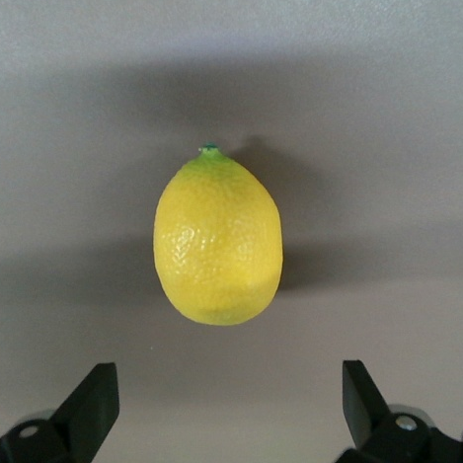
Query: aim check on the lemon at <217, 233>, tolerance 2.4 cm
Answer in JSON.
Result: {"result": false}
